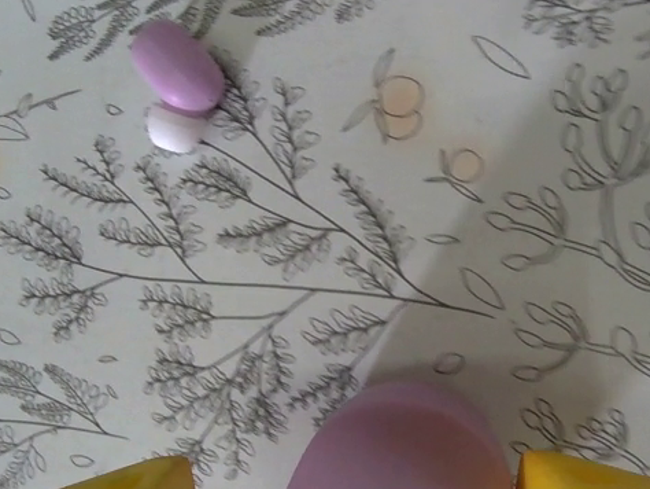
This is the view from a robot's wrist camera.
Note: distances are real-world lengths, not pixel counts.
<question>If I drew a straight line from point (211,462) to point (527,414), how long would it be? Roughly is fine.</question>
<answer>7 centimetres.</answer>
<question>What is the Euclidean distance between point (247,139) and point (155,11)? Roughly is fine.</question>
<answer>4 centimetres.</answer>
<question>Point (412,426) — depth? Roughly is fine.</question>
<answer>9 centimetres.</answer>
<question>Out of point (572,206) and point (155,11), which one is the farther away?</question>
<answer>Point (155,11).</answer>
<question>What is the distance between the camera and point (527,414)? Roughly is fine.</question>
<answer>11 centimetres.</answer>
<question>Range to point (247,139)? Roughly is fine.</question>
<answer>12 centimetres.</answer>
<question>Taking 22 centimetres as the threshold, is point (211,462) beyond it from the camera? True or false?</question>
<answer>False.</answer>
